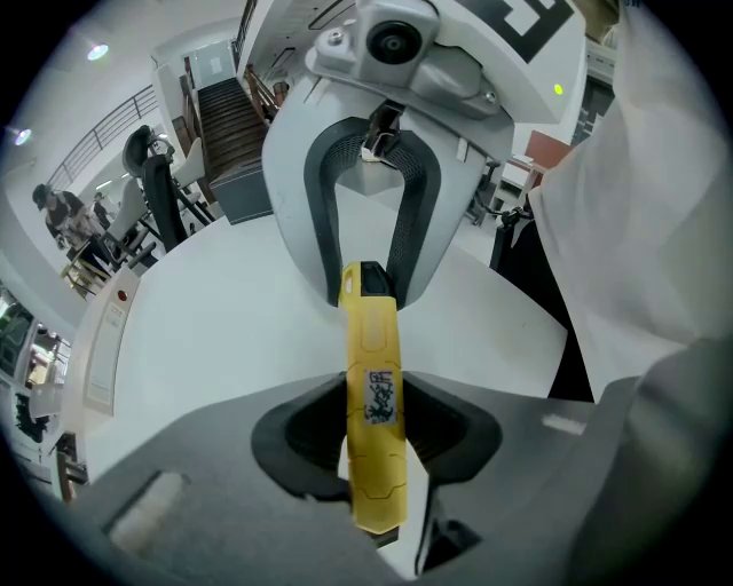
Looking at the knife at pixel (377,390) and the spot at pixel (316,332), the camera sits closer to the knife at pixel (377,390).
In this image, the depth of the spot at pixel (525,324) is roughly 14.0 cm.
By my estimate, the spot at pixel (372,325) is 8.8 cm from the camera.
The distance from the camera to the spot at pixel (389,329) is 8.7 cm.
